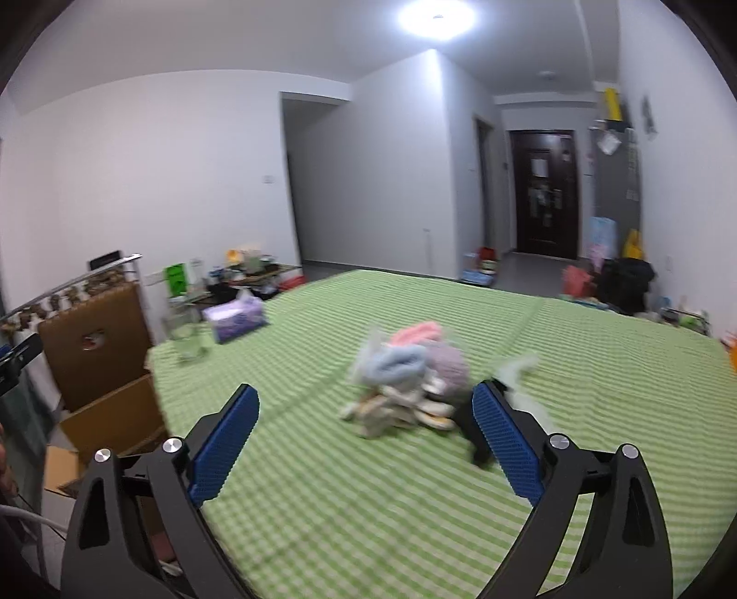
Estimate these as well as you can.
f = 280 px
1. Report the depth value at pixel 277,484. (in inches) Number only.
9.8
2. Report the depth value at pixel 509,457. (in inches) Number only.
3.0
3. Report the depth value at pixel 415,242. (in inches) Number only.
125.6
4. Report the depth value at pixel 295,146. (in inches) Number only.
157.8
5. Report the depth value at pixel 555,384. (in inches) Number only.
13.3
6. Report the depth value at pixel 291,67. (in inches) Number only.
90.7
